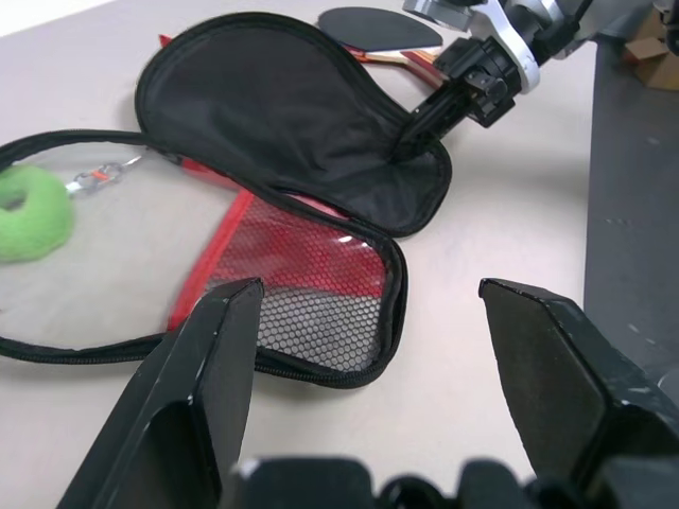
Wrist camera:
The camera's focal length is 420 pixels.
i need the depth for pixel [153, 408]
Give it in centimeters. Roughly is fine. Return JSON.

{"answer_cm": 6}

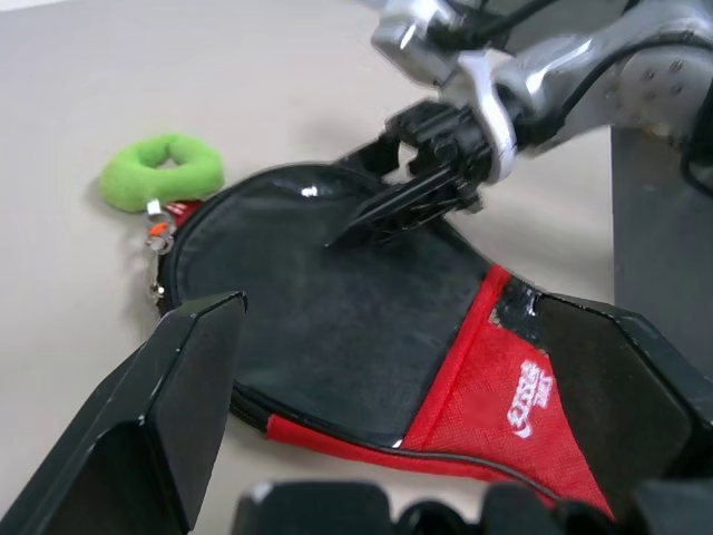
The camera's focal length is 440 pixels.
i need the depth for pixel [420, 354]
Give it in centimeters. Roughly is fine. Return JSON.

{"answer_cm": 22}

